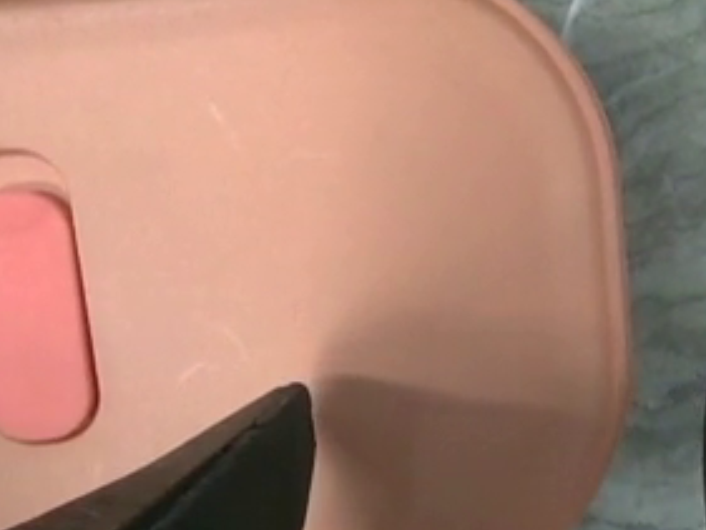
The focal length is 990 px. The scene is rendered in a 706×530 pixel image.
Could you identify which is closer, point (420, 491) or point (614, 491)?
point (420, 491)

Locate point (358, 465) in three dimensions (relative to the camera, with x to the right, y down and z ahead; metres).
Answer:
(0.001, 0.031, 0.157)

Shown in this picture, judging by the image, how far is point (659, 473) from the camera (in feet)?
0.64

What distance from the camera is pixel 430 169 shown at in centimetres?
14.9

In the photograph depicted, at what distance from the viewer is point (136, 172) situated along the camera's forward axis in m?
0.16

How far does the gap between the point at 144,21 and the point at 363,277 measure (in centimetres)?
5.0

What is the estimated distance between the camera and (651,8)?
0.604 ft

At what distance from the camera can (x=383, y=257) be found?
0.499 ft

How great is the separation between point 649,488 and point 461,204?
0.08 metres

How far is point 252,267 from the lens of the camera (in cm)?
15.7

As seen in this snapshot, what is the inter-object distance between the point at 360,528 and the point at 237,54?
2.97 inches

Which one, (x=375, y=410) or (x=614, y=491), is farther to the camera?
(x=614, y=491)

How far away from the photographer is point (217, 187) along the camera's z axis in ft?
0.52

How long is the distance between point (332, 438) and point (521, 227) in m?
0.04

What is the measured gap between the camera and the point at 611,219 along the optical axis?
14.2cm

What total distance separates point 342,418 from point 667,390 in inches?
2.88

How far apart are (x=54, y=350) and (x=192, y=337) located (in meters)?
0.02

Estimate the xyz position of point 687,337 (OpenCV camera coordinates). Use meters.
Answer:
(0.066, 0.014, 0.189)

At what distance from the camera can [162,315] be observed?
16.2cm

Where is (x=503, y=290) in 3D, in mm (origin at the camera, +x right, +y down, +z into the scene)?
(23, 4, 148)

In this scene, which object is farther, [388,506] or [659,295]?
[659,295]
